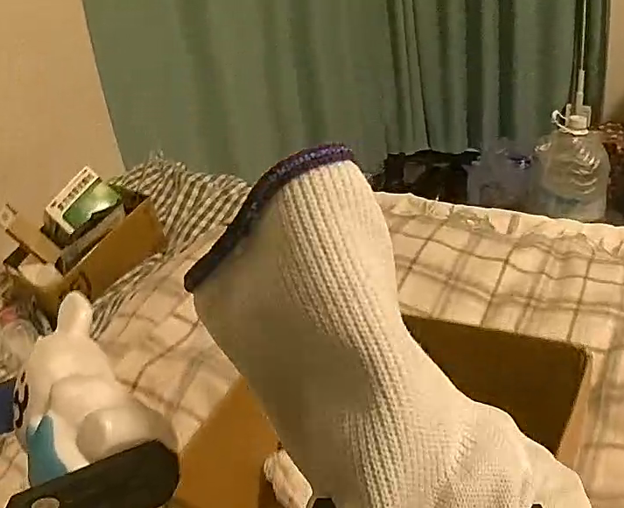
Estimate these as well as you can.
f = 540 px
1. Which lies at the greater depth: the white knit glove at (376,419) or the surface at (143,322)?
The surface at (143,322).
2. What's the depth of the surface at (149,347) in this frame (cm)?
Roughly 53.0 cm.
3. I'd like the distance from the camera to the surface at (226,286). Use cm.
Roughly 10.7 cm.
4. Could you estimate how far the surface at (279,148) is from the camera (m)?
Roughly 1.735 m.
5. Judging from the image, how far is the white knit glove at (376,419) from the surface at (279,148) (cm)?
Roughly 168.5 cm.
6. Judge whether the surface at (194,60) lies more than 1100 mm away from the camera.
Yes.
